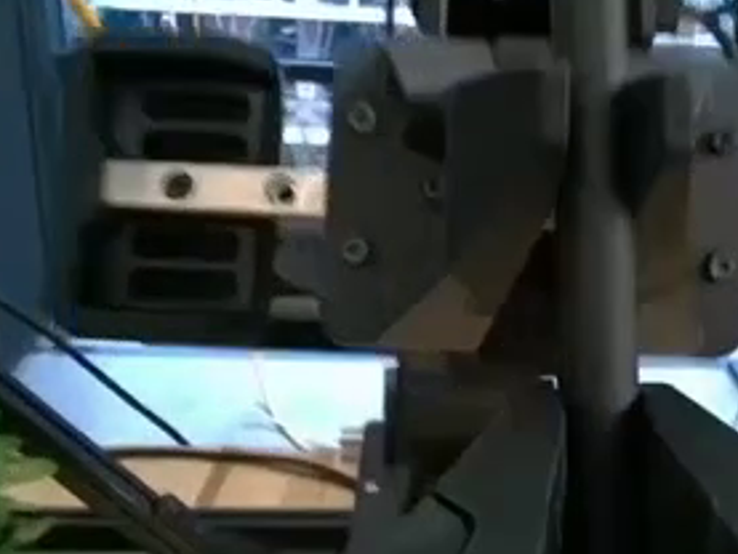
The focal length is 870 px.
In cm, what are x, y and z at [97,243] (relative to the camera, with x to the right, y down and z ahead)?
(-5.0, -0.6, 17.7)

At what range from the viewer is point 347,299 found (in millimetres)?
146

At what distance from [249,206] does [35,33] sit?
3.085 m

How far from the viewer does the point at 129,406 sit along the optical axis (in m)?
0.746

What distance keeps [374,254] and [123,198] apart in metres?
0.054

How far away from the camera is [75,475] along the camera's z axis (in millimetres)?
504

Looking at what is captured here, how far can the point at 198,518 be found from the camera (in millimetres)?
537

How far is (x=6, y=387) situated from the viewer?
49.1 centimetres

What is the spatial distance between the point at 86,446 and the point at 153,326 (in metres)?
0.361

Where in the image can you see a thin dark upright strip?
(582, 110)

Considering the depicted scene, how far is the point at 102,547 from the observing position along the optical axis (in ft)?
1.793

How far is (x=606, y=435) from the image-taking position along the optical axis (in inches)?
3.74

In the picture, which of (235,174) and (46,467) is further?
(46,467)

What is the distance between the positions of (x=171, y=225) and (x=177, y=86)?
0.027 metres

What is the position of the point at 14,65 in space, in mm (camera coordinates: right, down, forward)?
(-1058, -647, 2867)

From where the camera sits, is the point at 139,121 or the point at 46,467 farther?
the point at 46,467

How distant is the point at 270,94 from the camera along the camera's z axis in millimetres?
178
